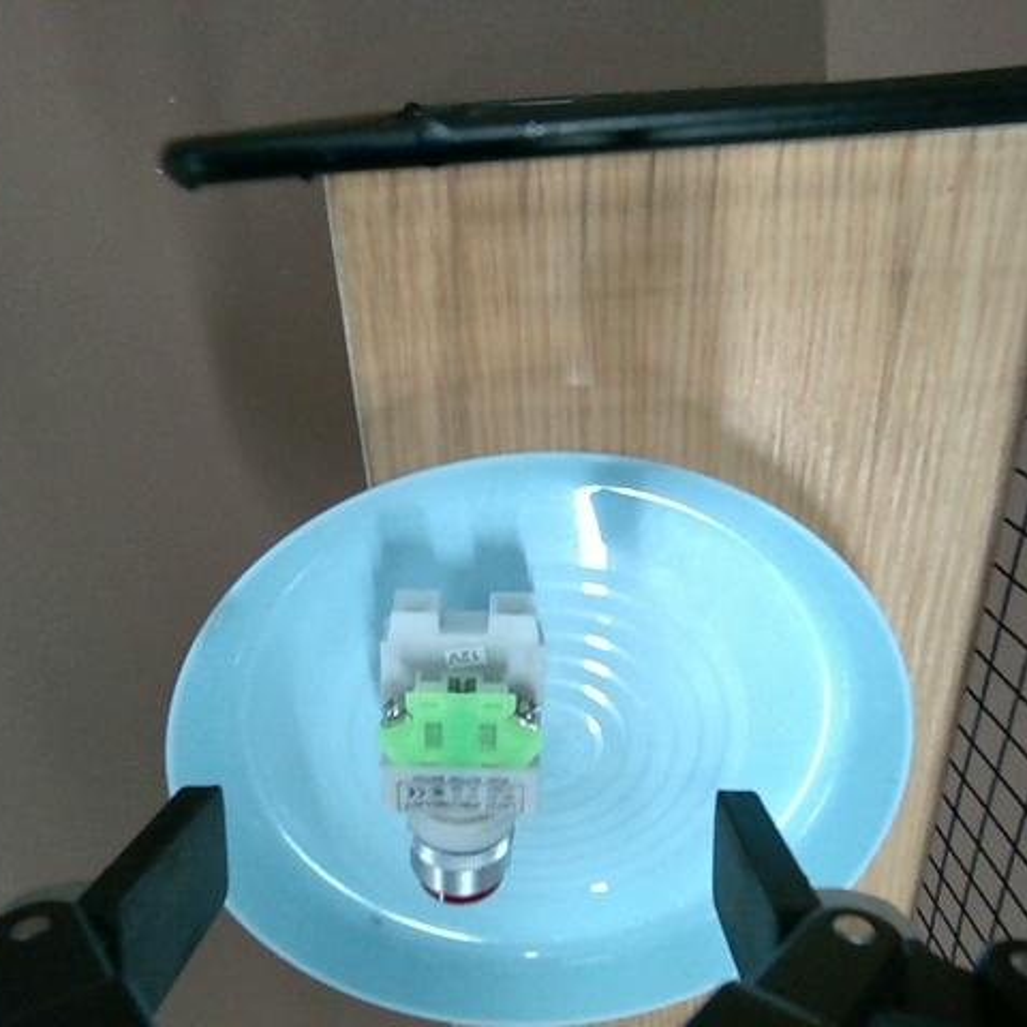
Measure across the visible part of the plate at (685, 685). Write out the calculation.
Actual span ~ 18.2 cm
Edges: (165, 740), (910, 740)
Span in the image = 910 - 165 = 745 px
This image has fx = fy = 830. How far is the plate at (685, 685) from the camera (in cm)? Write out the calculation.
Depth = focal length * actual span / span in the image = 830 * 18.2 / 745 = 20.3 cm
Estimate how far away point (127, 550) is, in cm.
36.6
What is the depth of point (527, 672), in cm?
18.5
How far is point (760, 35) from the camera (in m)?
0.289
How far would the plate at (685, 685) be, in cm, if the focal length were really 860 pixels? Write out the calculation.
Depth = focal length * actual span / span in the image = 860 * 18.2 / 745 = 21.0 cm
